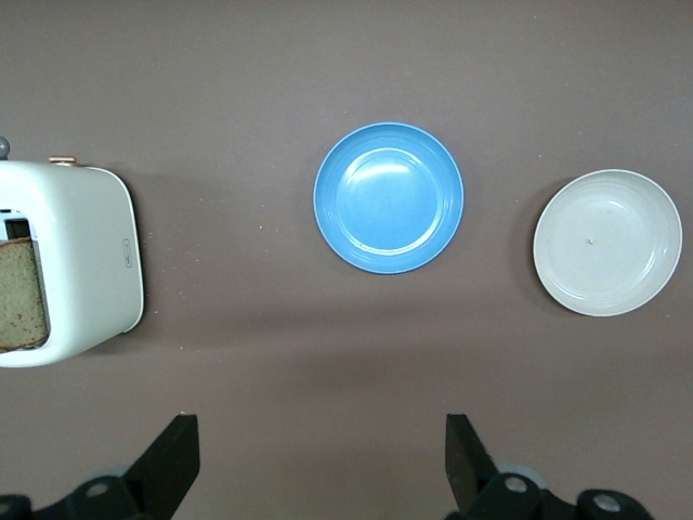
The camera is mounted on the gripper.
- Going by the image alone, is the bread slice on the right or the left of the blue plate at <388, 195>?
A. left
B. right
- A
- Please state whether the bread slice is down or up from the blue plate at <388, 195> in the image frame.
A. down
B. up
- A
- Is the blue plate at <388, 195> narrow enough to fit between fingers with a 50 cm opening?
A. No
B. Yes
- B
